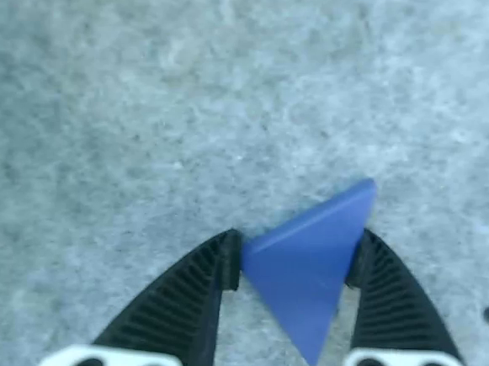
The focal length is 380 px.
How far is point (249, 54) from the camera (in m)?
0.10
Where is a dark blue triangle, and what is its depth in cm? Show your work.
Pixel: (296, 265)
Endpoints: (250, 241), (345, 274)
Size in pixels = sqrt((345 - 250)**2 + (274 - 241)**2) = 101 px
True size ~ 3.0 cm
Distance = focal length * true size / size in pixels = 380 * 3.0 / 101 = 11.3 cm
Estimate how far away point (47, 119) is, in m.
0.11
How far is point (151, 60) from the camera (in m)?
0.10
